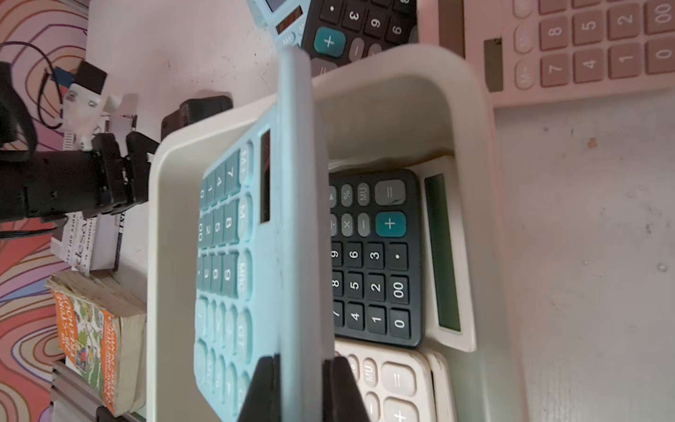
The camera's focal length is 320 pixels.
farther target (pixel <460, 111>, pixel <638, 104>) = Pixel <638, 104>
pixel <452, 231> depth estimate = 21.6 cm
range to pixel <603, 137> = 21.9 cm
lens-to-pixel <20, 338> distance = 55.6 cm
